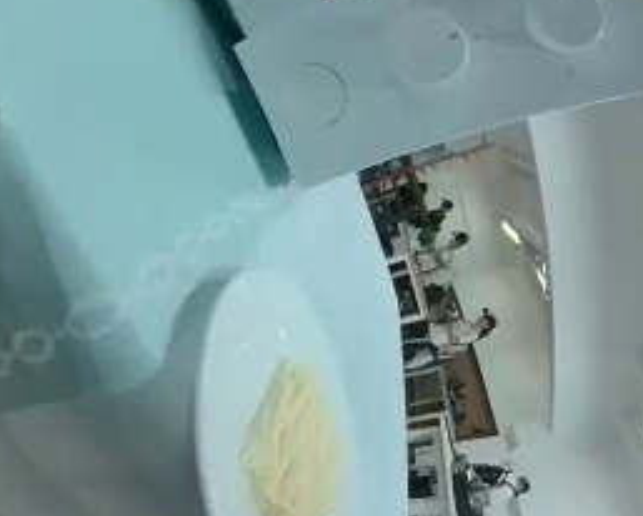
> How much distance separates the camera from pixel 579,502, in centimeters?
358 centimeters
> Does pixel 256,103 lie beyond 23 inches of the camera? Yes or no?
No
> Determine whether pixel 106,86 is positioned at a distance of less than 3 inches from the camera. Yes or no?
No
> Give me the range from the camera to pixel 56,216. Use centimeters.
8 centimeters
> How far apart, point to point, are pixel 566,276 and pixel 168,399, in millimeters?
4605 millimeters
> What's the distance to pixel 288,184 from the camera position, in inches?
12 inches
